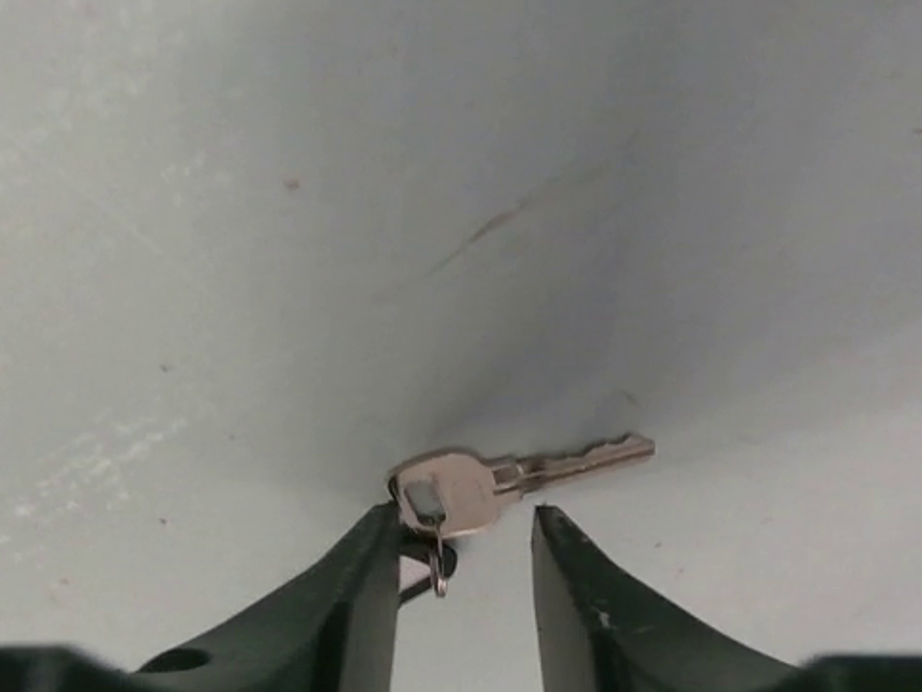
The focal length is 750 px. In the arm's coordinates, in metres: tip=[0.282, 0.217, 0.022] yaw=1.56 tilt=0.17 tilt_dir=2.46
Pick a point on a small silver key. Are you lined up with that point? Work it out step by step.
Small silver key: at (452, 492)
Spot straight below the gripper: (459, 467)
Gap right in the picture ≈ -0.002 m
Gap up in the picture ≈ -0.007 m
Picture right, in the arm's axes = (cos(yaw), sin(yaw)) = (cos(1.56), sin(1.56)) = (0.011, 1.000)
Picture up, in the arm's axes = (-sin(yaw), cos(yaw)) = (-1.000, 0.011)
Move = gap right × picture right + gap up × picture up = -0.002 × (0.011, 1.000) + (-0.007) × (-1.000, 0.011) = (0.007, -0.002) m
Target = tip + move = (0.282, 0.217) + (0.007, -0.002) = (0.289, 0.215) m
Distance to move = √(0.007² + (-0.002)²) = 0.007 m
Lined up (within 0.02 m)? 0.007 < 0.02, so yes
